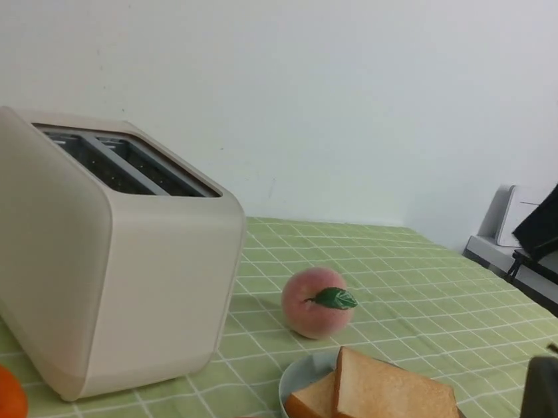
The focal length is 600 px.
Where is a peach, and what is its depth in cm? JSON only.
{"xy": [319, 303], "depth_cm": 62.2}
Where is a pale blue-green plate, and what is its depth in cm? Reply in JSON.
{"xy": [313, 366], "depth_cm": 57.8}
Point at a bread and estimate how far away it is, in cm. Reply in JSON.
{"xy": [396, 411], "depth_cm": 51.1}
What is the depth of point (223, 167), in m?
0.890
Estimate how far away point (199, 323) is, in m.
0.469
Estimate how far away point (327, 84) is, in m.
0.934
